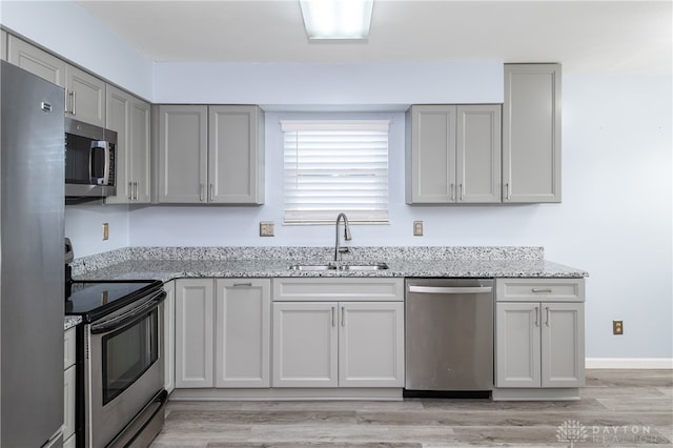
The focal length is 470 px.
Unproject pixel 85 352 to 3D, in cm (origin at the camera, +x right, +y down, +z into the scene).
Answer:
(-106, 54, 198)

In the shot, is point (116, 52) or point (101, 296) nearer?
point (101, 296)

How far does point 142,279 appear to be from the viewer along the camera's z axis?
2.84 meters

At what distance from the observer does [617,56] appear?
3.29 metres

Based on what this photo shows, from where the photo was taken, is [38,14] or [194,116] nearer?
[38,14]

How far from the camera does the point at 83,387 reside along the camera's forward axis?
6.45 ft

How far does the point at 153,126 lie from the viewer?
345 cm

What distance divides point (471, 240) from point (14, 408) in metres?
3.15

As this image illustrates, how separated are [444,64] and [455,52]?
0.23 metres

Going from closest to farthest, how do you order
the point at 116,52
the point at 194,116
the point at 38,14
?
the point at 38,14, the point at 116,52, the point at 194,116

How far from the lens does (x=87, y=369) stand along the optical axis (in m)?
1.98

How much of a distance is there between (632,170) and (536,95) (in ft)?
3.64

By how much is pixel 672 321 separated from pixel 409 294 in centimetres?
236

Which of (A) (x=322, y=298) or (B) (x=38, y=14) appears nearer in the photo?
(B) (x=38, y=14)

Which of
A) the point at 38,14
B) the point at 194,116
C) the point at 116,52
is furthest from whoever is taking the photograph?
the point at 194,116

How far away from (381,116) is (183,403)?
2.57 meters

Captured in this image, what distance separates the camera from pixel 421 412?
298 centimetres

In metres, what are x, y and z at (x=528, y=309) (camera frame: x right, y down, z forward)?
(1.27, 0.57, 3.09)

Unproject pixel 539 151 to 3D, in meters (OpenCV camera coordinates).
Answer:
(1.50, -0.53, 3.44)

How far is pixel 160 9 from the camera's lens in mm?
2574

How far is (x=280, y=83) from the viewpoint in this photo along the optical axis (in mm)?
3469

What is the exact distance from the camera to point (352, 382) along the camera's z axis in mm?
3123

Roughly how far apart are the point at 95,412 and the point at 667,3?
3.46m
